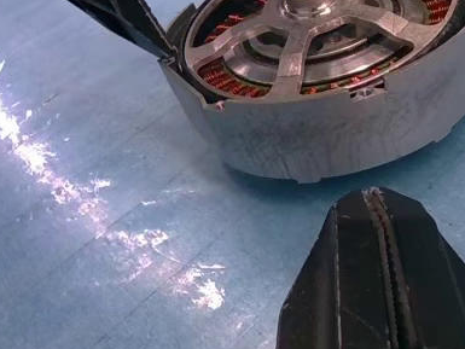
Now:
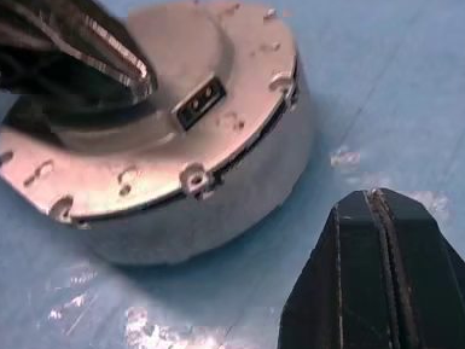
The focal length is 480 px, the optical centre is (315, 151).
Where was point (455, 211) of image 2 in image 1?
out of view
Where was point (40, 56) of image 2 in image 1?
moved
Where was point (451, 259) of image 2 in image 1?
on the gripper
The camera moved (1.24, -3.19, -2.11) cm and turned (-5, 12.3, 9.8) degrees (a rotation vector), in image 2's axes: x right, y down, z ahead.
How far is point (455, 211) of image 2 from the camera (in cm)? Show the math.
Same point in image 1: out of view, so can't triangulate
Estimated depth ≈ 14.3 cm
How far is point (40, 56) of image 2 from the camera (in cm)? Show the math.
Same point in image 1: it moved, so can't triangulate
Estimated depth ≈ 12.7 cm
